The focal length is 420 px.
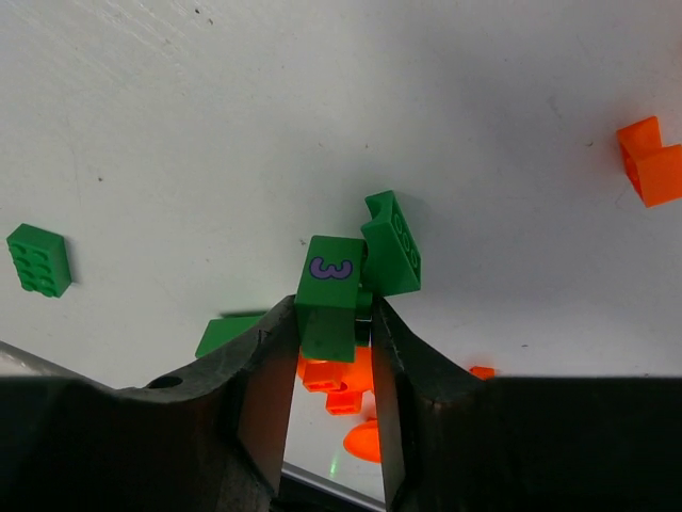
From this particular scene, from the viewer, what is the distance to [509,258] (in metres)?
0.147

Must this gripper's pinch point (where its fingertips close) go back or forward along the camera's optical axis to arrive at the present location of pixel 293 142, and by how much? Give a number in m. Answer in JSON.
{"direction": "back", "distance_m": 0.025}

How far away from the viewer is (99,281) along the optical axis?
185mm

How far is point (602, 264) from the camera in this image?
144mm

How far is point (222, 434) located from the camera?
62 mm

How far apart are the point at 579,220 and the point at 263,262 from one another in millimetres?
112

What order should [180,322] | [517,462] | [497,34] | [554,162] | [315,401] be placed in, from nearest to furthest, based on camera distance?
[517,462] → [497,34] → [554,162] → [180,322] → [315,401]

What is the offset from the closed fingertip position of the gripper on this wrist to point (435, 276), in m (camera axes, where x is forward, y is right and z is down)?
(0.009, 0.038, -0.010)

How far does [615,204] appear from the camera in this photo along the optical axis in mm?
126

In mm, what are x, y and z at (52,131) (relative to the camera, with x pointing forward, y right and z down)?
(132, -95, -39)

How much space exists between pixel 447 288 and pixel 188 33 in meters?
0.119

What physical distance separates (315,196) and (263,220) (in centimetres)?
2.3

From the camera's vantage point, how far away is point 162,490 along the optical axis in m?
0.051

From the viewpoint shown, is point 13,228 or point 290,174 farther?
point 13,228

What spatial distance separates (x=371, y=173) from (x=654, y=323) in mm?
128

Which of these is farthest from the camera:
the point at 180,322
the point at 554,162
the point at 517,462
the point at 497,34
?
the point at 180,322

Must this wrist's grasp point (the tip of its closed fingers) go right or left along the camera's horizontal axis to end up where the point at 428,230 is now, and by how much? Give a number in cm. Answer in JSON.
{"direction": "right", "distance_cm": 3.2}

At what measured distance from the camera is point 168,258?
0.552 ft

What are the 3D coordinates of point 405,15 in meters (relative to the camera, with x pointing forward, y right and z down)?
(0.097, 0.013, -0.056)

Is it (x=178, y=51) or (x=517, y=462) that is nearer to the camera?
(x=517, y=462)

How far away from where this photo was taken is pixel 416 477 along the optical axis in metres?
0.061

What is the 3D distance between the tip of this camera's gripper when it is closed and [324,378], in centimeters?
6.2

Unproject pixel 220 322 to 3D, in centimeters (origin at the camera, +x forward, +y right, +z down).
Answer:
(18.5, -5.7, 3.0)

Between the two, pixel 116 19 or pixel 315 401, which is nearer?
pixel 116 19

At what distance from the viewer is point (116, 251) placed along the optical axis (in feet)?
0.554

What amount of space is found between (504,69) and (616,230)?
0.068 metres
